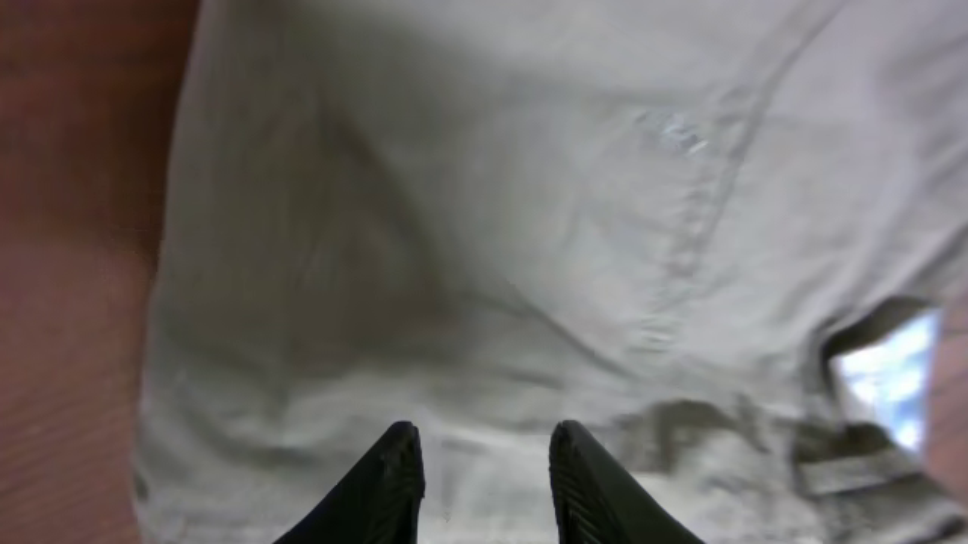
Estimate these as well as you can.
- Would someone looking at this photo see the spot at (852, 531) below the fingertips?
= yes
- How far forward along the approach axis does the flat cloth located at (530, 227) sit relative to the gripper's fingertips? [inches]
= 4.0
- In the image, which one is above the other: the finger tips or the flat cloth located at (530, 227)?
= the flat cloth located at (530, 227)
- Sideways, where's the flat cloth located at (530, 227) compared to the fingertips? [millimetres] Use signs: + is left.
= -16
